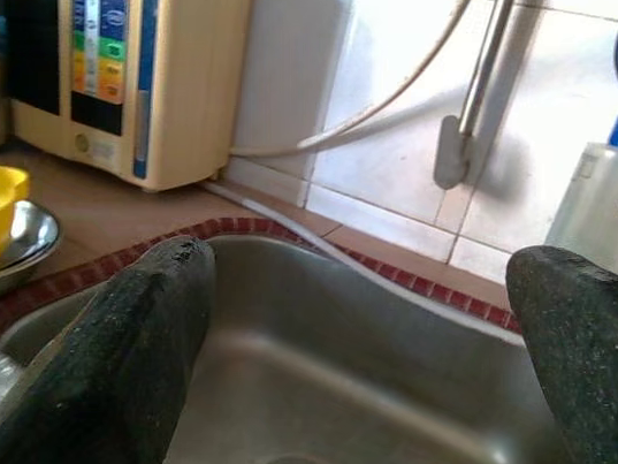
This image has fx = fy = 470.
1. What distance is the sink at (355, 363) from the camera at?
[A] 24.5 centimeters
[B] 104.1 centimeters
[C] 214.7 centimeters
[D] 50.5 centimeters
[D] 50.5 centimeters
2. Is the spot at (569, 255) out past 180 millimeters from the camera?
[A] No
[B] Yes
[A] No
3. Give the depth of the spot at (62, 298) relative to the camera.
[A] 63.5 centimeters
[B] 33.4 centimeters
[B] 33.4 centimeters
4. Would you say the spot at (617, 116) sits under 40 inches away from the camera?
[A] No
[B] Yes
[B] Yes
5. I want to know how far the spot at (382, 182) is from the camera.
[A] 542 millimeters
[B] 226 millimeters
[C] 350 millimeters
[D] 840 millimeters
[A] 542 millimeters
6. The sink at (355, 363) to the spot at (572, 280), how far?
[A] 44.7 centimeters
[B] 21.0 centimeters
[A] 44.7 centimeters
